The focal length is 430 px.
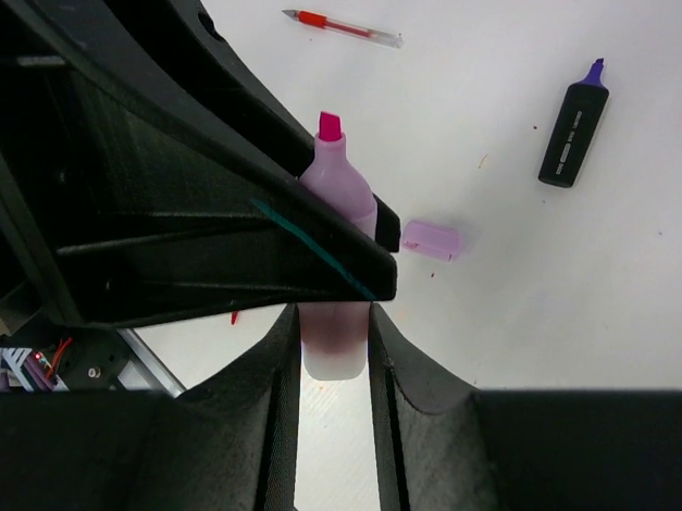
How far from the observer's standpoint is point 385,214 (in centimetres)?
12.4

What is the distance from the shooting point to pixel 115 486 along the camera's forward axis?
0.032 metres

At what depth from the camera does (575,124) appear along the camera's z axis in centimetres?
29.9

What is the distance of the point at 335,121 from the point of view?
0.317 feet

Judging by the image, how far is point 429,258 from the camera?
0.329 meters

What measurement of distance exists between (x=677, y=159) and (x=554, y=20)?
0.143 metres

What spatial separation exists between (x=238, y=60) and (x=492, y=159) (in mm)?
255

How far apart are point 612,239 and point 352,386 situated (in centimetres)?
21.3

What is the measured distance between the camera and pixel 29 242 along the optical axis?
3.67 inches

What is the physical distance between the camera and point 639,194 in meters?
0.289

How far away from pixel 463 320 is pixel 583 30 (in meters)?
0.242

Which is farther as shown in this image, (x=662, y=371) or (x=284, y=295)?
(x=662, y=371)

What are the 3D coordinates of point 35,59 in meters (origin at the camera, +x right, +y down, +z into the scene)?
(-0.057, -0.037, 0.079)

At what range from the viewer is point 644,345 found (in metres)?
0.270

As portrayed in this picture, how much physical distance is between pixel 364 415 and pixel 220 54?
0.276m

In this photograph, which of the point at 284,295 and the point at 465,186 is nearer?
the point at 284,295

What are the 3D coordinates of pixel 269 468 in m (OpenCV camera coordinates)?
(-0.012, 0.037, 0.073)

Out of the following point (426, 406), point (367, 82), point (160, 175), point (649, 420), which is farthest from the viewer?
point (367, 82)

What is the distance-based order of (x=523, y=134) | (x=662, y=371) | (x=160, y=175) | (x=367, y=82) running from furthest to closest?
(x=367, y=82) → (x=523, y=134) → (x=662, y=371) → (x=160, y=175)

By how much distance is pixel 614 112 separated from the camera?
305 millimetres

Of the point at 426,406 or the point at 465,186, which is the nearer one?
the point at 426,406

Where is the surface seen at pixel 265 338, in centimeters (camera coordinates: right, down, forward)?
(-2.0, 2.2, 11.2)
